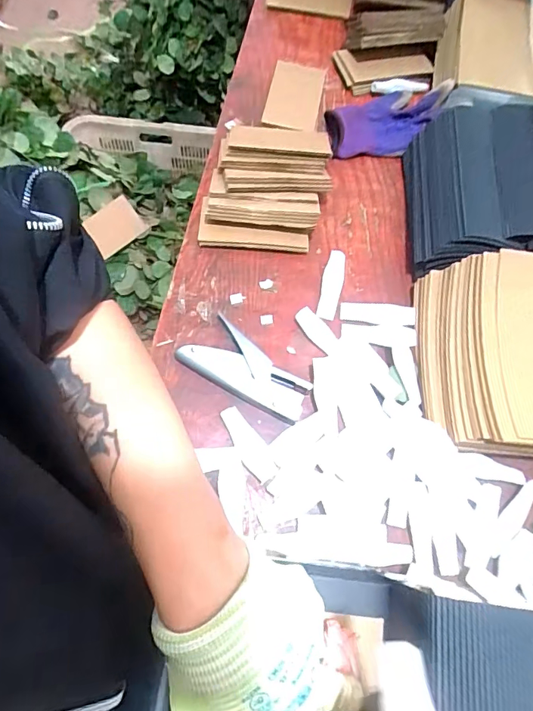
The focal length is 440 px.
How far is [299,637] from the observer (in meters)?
0.239

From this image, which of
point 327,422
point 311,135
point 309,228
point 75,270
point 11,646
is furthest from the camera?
point 311,135

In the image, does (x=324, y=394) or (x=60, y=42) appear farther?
(x=60, y=42)

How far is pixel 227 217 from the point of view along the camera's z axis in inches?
22.32

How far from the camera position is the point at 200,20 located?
1259 mm

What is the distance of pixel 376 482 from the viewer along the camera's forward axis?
46.9cm

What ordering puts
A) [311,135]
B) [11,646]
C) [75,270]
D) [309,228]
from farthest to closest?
[311,135]
[309,228]
[75,270]
[11,646]

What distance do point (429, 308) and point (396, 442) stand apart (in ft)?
0.552

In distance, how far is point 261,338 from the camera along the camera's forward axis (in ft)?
1.765

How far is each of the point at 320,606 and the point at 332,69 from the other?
2.560 feet

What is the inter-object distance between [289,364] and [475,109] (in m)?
0.433

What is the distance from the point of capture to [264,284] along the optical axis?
56.3 cm

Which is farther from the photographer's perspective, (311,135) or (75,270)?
(311,135)

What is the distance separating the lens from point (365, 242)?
1.991ft

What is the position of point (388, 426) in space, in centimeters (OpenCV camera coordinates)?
(13.6, 7.9, 49.4)

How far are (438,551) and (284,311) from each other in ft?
1.016

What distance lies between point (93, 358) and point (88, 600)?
0.131 metres

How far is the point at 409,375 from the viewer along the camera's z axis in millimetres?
520

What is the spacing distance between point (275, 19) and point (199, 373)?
0.644m

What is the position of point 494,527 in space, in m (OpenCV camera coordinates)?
(0.240, 0.181, 0.465)

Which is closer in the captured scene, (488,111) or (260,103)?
(488,111)

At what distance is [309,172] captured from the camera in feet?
1.921

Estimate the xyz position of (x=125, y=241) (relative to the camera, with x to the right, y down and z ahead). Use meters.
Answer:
(-0.287, -0.231, 0.895)
